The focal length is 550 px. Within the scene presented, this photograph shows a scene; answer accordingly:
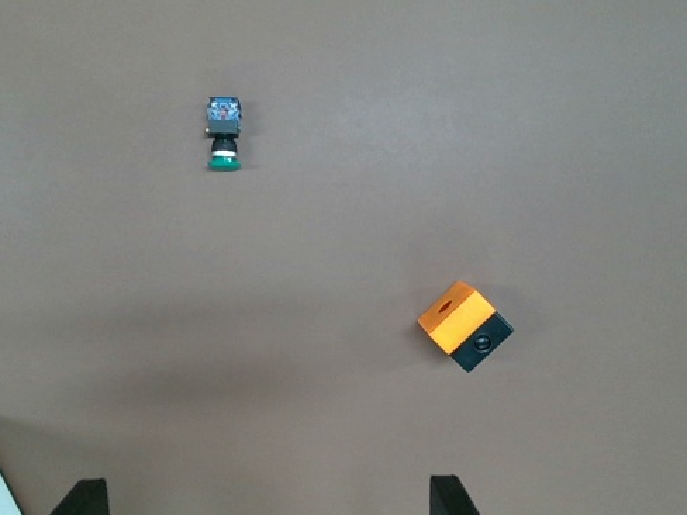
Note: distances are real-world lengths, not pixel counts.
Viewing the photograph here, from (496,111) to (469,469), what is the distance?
45.1 centimetres

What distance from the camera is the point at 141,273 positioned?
0.660m

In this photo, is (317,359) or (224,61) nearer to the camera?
(224,61)

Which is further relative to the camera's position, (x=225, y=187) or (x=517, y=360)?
(x=517, y=360)

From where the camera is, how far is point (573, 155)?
66.8cm

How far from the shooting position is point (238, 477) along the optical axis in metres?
0.698

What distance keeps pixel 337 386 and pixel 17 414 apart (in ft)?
1.383

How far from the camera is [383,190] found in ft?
2.173

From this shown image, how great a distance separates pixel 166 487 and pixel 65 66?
543 millimetres

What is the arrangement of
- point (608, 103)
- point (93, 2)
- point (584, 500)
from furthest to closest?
point (584, 500) → point (608, 103) → point (93, 2)

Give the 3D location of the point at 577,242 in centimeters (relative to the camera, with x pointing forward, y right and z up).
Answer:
(68.1, 28.3, 1.7)

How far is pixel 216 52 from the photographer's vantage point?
0.635 metres

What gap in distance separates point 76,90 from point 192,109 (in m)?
0.139

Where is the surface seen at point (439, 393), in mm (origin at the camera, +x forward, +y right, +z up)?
(696, 122, -174)

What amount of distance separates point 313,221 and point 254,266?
91 millimetres

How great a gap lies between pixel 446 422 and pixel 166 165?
1.562ft

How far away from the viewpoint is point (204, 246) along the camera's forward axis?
66.0 cm

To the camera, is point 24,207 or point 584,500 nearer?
point 24,207

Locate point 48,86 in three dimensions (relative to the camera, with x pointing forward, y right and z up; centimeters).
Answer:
(62.9, -34.9, 20.2)

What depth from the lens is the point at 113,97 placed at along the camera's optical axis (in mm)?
635

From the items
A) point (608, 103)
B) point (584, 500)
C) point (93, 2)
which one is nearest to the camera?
point (93, 2)

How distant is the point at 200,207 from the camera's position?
654 millimetres

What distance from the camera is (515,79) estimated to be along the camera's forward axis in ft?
2.147
